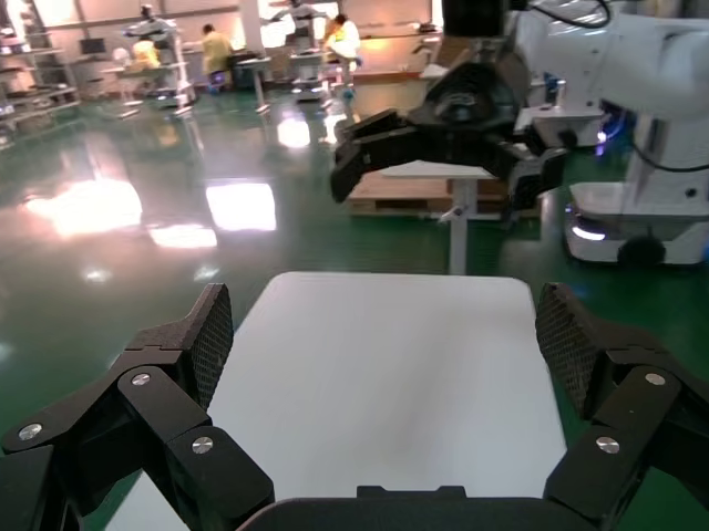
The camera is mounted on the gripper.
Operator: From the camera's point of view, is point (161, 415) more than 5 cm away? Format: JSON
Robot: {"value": true}
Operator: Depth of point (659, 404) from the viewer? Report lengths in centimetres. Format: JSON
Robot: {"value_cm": 10}
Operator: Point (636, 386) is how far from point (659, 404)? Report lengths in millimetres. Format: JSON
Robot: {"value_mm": 6}
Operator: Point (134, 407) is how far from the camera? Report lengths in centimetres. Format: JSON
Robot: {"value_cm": 10}
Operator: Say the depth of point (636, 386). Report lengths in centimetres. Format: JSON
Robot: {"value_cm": 10}
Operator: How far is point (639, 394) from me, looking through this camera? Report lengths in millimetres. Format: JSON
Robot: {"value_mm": 99}
